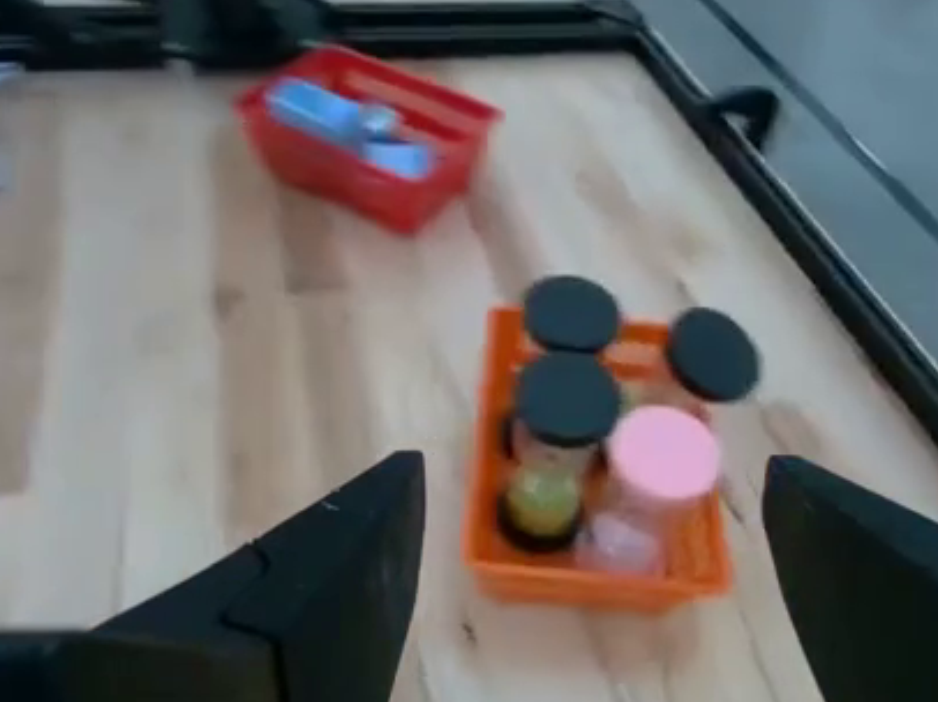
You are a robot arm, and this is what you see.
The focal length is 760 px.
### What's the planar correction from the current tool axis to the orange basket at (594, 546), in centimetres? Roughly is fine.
Go 2 centimetres to the right and 15 centimetres down.

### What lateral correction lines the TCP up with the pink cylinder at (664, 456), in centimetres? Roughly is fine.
That's 4 centimetres to the right.

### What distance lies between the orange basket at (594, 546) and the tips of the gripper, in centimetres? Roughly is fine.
I'd put it at 25 centimetres.

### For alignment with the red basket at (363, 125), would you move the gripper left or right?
The answer is left.

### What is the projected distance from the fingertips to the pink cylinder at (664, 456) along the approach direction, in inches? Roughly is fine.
Close to 7 inches.

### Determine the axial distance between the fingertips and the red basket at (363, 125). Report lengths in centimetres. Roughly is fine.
Approximately 41 centimetres.

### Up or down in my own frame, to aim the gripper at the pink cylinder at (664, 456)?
It's down.

